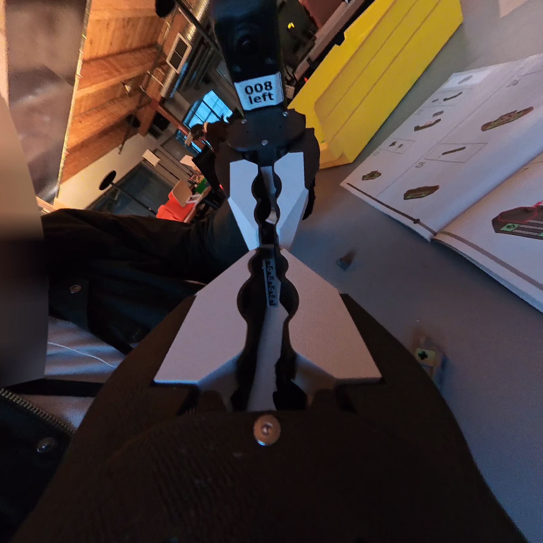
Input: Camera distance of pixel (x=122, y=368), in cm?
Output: 6.7 centimeters
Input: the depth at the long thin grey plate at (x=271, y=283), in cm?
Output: 15.7 centimeters
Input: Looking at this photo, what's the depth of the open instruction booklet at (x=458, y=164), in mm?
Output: 193 millimeters
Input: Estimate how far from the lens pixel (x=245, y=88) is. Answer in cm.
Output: 19.4 centimeters
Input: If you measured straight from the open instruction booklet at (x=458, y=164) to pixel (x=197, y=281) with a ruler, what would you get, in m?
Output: 0.414 meters
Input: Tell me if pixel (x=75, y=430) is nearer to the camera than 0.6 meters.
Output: yep
